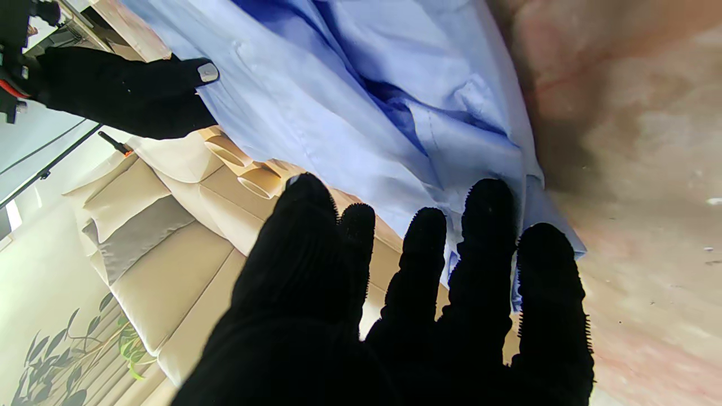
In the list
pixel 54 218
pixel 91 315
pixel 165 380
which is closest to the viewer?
pixel 165 380

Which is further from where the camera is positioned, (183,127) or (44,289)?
(44,289)

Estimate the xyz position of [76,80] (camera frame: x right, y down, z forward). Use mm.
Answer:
(-230, -102, 242)

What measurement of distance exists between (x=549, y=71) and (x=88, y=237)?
3.266 ft

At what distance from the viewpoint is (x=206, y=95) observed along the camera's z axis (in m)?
0.287

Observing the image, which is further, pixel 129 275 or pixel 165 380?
pixel 129 275

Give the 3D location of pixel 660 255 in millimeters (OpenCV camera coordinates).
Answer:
(125, 20, 129)

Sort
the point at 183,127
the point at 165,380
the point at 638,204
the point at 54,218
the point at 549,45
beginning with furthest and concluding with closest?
the point at 54,218
the point at 165,380
the point at 183,127
the point at 638,204
the point at 549,45

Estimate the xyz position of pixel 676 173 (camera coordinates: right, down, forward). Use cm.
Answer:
(10.0, -1.1, 9.8)

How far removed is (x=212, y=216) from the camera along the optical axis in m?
0.670

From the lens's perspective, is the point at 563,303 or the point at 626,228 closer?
the point at 563,303

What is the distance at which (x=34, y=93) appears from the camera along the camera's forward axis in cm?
23.5

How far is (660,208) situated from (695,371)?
148mm

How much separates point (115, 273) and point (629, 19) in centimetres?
86.0

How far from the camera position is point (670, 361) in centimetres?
18.8

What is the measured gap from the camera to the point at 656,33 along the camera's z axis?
0.243 feet

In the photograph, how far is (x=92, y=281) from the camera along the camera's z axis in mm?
664

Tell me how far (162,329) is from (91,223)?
1.456 feet

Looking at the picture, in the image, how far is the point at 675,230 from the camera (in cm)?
11.5

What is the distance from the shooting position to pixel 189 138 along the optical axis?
0.894 m

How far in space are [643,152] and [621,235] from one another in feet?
0.168

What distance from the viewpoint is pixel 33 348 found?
60.0 centimetres

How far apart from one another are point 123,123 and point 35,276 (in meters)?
0.762
